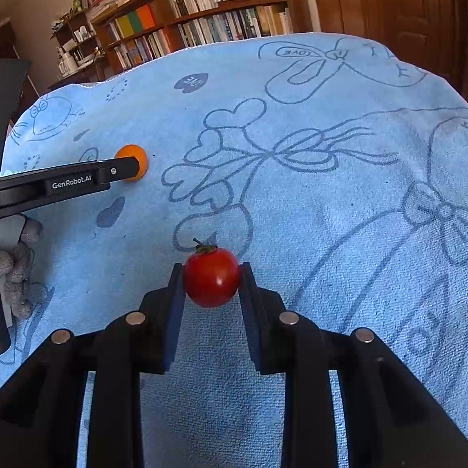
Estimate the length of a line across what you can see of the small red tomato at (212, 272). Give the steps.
True span ≈ 2.9 cm
Edge pixels: (199, 305), (222, 248)
Apparent span = √((222 − 199)² + (305 − 248)²) = 61 px
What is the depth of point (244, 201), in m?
0.19
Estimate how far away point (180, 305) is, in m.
0.10
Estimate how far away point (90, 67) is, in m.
1.74
